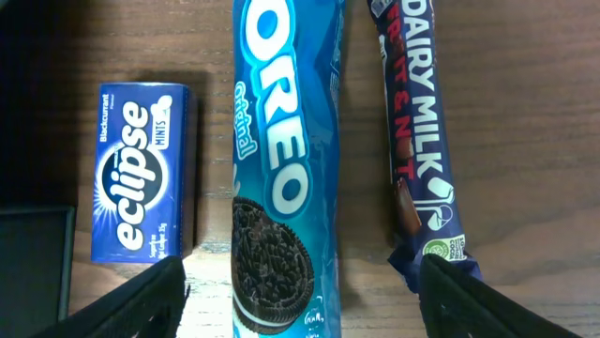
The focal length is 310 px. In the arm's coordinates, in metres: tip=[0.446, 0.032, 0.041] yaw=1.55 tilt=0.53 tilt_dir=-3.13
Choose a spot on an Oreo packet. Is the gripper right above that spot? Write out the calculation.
Oreo packet: at (285, 141)
Spot straight below the gripper: (297, 272)
Gap right in the image ≈ -0.004 m
Gap up in the image ≈ 0.046 m
Image right, in the arm's axes = (cos(yaw), sin(yaw)) = (cos(1.55), sin(1.55)) = (0.021, 1.000)
Image up, in the arm's axes = (-sin(yaw), cos(yaw)) = (-1.000, 0.021)
Move = gap right × image right + gap up × image up = -0.004 × (0.021, 1.000) + 0.046 × (-1.000, 0.021) = (-0.046, -0.003) m
New position = tip + move = (0.446, 0.032) + (-0.046, -0.003) = (0.400, 0.029) m
Length of the move = √((-0.046)² + (-0.003)²) = 0.046 m
Lined up (within 0.02 m)? 0.046 ≥ 0.02, so no
